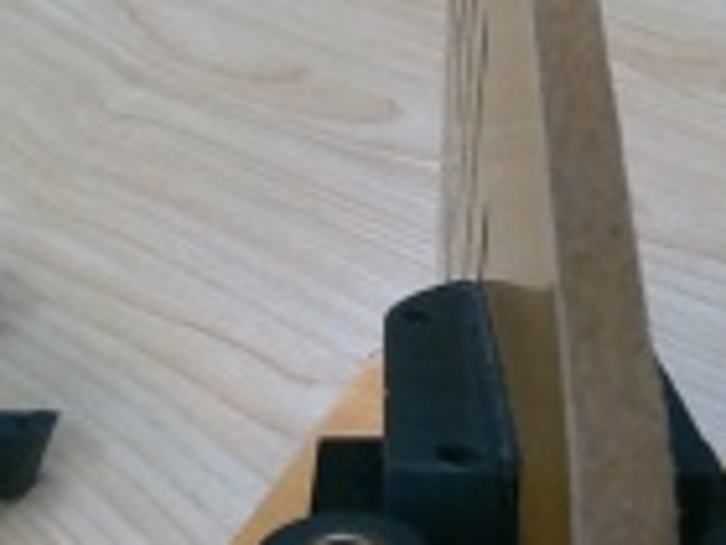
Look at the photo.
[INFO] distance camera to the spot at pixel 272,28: 0.404 m.
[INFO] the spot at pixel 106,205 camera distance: 0.359 m.
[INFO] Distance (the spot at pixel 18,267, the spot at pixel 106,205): 0.033 m.
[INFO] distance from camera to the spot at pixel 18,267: 0.348 m.
